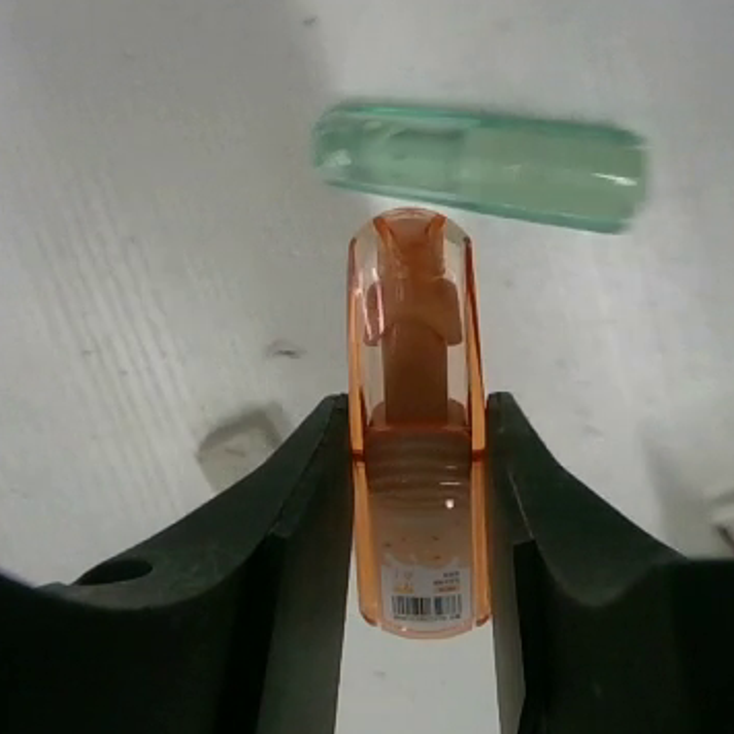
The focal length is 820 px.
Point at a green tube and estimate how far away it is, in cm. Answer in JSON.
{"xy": [574, 176], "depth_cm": 21.6}
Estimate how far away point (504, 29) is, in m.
0.21
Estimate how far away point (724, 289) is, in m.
0.23
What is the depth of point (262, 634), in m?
0.07
